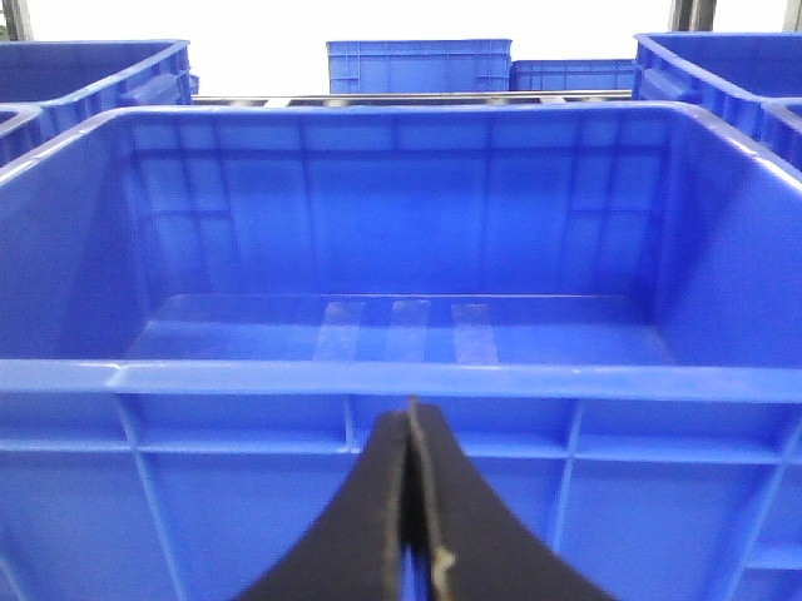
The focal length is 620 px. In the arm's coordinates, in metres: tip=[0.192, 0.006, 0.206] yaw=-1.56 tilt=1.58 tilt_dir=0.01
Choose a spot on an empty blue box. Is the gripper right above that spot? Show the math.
Empty blue box: at (252, 377)
Going straight down, the gripper lands at: (417, 557)
Error right in the image ≈ -0.048 m
Error up in the image ≈ 0.066 m
Image right, in the arm's axes = (cos(yaw), sin(yaw)) = (cos(-1.56), sin(-1.56)) = (0.011, -1.000)
Image up, in the arm's axes = (-sin(yaw), cos(yaw)) = (1.000, 0.011)
Move = error right × image right + error up × image up = -0.048 × (0.011, -1.000) + 0.066 × (1.000, 0.011) = (0.065, 0.049) m
New position = tip + move = (0.192, 0.006) + (0.065, 0.049) = (0.257, 0.055) m
Length of the move = √(0.065² + 0.049²) = 0.081 m
Lined up (within 0.02 m)? 0.081 ≥ 0.02, so no
